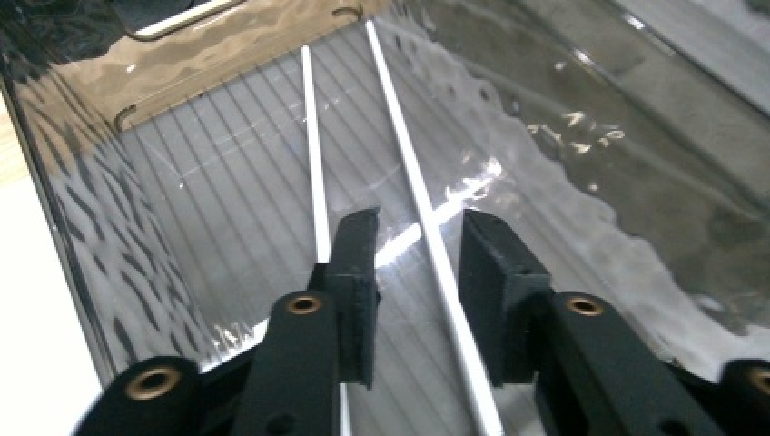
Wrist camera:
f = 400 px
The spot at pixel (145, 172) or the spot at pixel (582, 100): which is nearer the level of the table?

the spot at pixel (145, 172)

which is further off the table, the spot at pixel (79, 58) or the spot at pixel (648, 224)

the spot at pixel (79, 58)

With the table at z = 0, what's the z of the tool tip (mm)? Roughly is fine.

64 mm

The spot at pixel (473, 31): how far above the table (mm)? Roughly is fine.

26 mm

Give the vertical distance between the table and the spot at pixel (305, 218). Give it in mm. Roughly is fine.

0 mm

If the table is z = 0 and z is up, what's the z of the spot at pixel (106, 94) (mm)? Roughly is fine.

21 mm

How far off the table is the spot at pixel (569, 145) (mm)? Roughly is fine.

21 mm

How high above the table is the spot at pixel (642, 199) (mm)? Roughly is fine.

24 mm

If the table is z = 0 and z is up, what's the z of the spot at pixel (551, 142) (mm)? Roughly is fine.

16 mm

